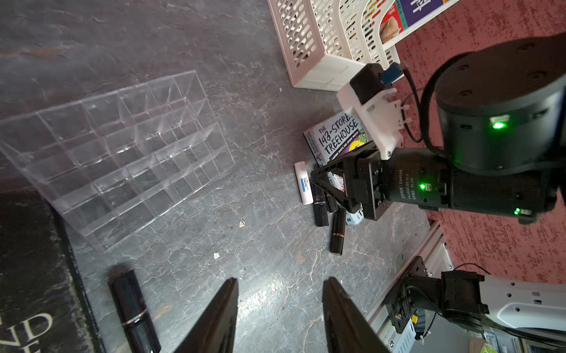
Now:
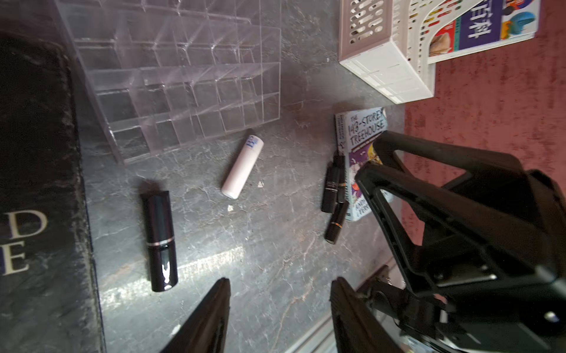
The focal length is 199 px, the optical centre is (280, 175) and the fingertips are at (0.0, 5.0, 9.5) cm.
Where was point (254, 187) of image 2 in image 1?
[235, 229]
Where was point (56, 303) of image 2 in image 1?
out of view
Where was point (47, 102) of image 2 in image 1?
[37, 229]
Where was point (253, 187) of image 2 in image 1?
[234, 229]
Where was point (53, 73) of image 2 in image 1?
[38, 207]
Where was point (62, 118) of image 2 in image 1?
[50, 236]
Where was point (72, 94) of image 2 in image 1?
[55, 215]
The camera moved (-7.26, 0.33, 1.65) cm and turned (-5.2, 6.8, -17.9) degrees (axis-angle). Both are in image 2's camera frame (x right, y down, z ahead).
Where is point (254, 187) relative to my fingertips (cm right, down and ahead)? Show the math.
Same point in image 1: (235, 229)
Lens distortion: small
Corrected for the turn = (235, 229) rotated by (5.2, -6.8, 17.9) degrees = (199, 192)
Disparity in x = 199 - 254 = -55 px
Pixels from centre = 199 - 280 = -81 px
Depth = (focal length * move right - pixels from centre * move ahead) / disparity = (199 * (-7.26) - (-81) * 1.65) / (-55) = (-1444.74 - (-133.65)) / (-55) = -1311.09 / (-55) = 23.8 cm
Right of the camera = (x - centre x) * depth / focal length = (254 - 280) * 23.8 / 199 = -3.1 cm
Down from the camera = (y - centre y) * depth / focal length = (187 - 175) * 23.8 / 199 = 1.4 cm
From the fingertips = (right, down, depth) - fingertips = (-3.1, 1.4, 23.8) - (0.0, 5.0, 9.5) = (-3.1, -3.6, 14.3) cm
Between the fingers? no
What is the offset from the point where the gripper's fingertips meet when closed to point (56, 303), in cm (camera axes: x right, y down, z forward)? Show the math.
Same point in image 1: out of view, so can't triangulate
Depth: about 11.9 cm
Right of the camera: about -13.5 cm
Down from the camera: about 7.2 cm
From the fingertips = (right, down, depth) - fingertips = (-13.5, 7.2, 11.9) - (0.0, 5.0, 9.5) = (-13.5, 2.2, 2.4) cm
Between the fingers? no
